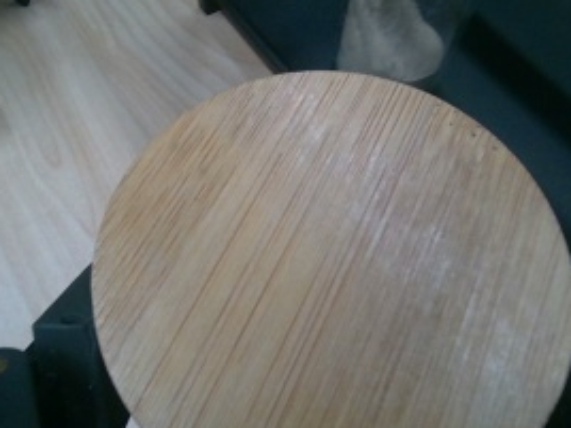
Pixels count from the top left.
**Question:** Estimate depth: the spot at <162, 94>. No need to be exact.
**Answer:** About 11 in

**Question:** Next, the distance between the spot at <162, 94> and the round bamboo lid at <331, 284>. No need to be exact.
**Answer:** About 9 in

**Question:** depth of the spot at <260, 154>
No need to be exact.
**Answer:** About 3 in

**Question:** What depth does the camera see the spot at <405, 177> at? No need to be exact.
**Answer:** About 3 in

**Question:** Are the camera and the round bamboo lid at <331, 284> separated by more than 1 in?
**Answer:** Yes

